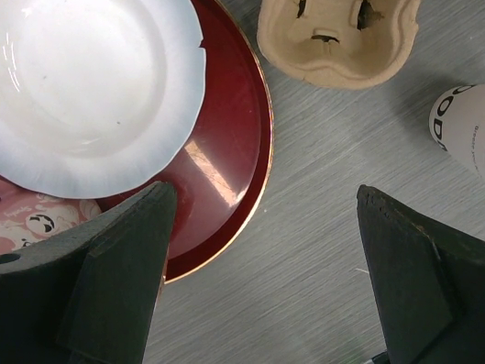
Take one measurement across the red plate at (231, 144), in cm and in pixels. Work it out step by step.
Actual size ≈ 22.6 cm
Opposite edges: (198, 269), (223, 8)
Size in pixels = √((223 − 198)² + (269 − 8)²) = 262 px
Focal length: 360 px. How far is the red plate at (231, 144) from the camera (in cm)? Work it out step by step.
Depth = focal length × actual size / size in pixels = 360 × 22.6 / 262 = 31.1 cm
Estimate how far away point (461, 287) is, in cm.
6.9
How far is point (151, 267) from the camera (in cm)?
12.0
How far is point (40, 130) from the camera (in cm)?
29.3
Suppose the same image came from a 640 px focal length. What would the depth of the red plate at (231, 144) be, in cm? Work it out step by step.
Depth = focal length × actual size / size in pixels = 640 × 22.6 / 262 = 55.2 cm
